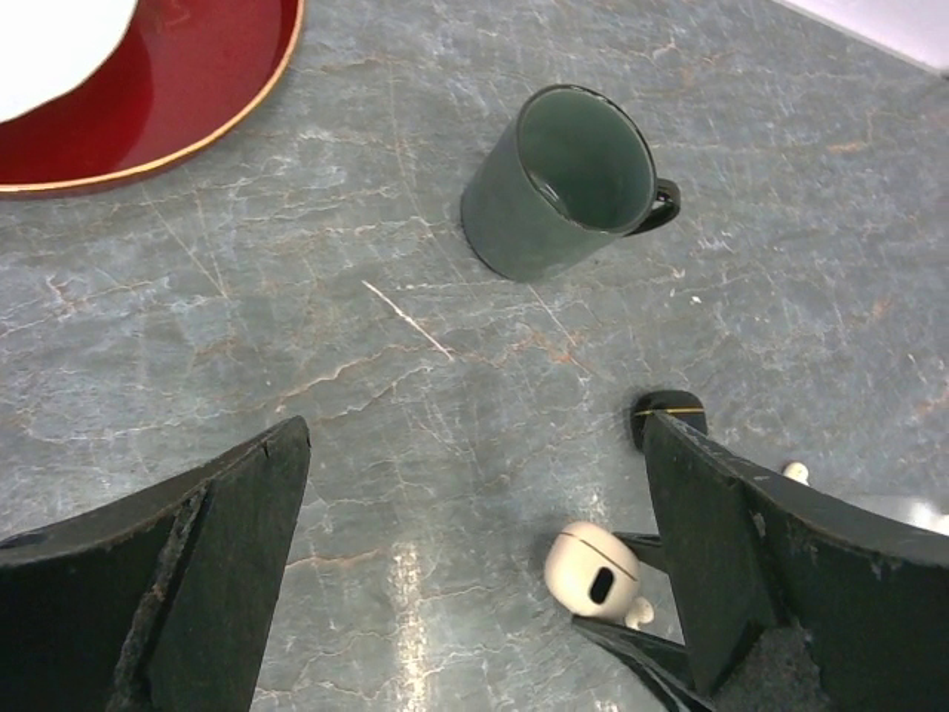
what's the forward distance to the green mug from the fingertips along the gripper's axis
Report lengths in m. A rough figure will do. around 0.25 meters
Relative to my gripper, is the green mug on the left or the right? right
